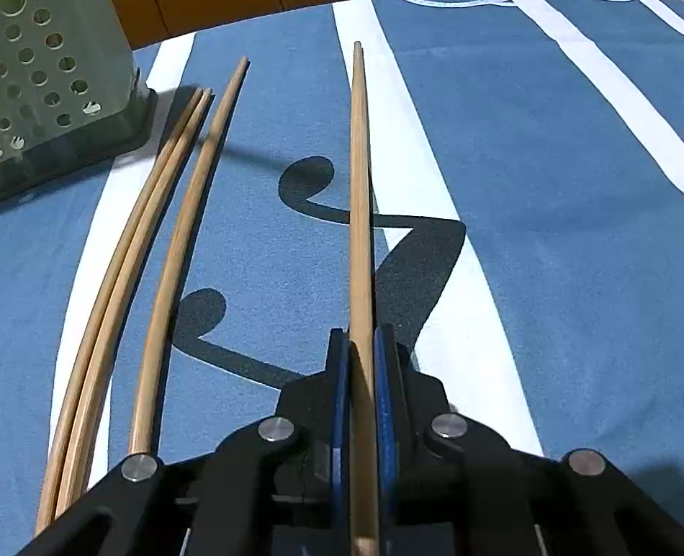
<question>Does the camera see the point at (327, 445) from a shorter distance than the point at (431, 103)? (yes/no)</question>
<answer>Yes</answer>
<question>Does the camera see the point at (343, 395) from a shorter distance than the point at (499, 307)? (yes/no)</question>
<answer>Yes</answer>
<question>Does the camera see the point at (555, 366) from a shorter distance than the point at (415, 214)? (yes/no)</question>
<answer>Yes</answer>
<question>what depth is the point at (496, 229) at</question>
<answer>15.4 cm</answer>
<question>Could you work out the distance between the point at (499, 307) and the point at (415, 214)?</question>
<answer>4.9 cm</answer>
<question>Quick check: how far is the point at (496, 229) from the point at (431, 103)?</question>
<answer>8.2 cm</answer>
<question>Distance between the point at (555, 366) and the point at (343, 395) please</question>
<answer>7.0 cm</answer>
